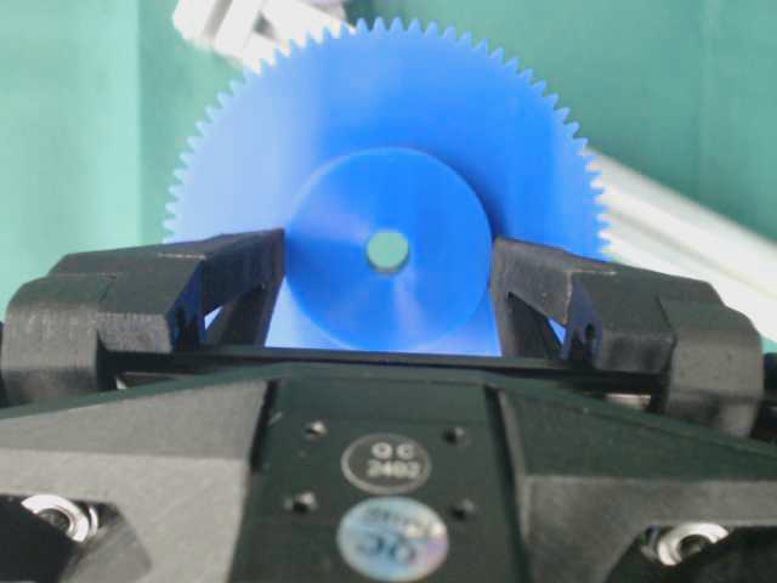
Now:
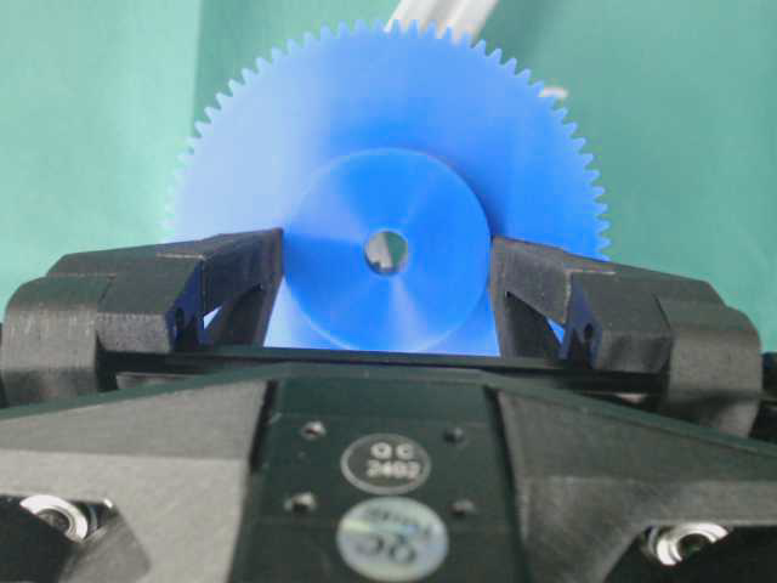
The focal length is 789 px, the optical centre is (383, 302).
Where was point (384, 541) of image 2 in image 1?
moved
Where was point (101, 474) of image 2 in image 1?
moved
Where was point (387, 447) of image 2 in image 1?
moved
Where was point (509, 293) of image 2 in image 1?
moved
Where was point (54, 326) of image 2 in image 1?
moved
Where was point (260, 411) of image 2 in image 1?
on the gripper
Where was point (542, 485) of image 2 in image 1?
moved
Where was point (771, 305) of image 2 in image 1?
[710, 19]
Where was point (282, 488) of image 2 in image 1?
on the gripper
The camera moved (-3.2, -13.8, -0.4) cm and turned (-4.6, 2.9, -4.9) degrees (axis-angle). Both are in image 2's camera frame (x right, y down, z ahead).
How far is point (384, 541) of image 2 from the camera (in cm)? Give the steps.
Same point in image 1: it moved, so can't triangulate
Depth: about 7.4 cm
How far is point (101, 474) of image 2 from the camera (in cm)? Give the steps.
Same point in image 1: it moved, so can't triangulate
Depth: about 8.5 cm
